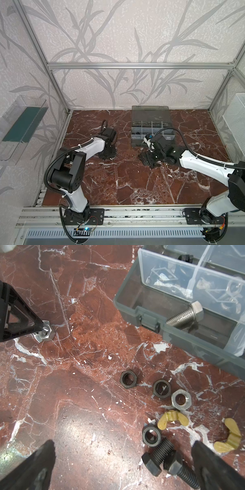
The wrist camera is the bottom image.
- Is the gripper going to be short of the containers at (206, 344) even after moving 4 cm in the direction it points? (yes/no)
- Yes.
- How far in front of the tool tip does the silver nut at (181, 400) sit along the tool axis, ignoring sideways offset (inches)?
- Along the tool axis, the silver nut at (181, 400) sits beyond the tool tip by 3.4 in.
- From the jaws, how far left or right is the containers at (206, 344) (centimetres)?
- The left/right displacement of the containers at (206, 344) relative to the tool tip is 9.0 cm to the right.
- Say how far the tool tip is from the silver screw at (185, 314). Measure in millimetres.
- Right now, the silver screw at (185, 314) is 171 mm from the gripper tips.
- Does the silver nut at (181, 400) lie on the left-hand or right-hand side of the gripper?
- From the hand's current position, the silver nut at (181, 400) is to the right.
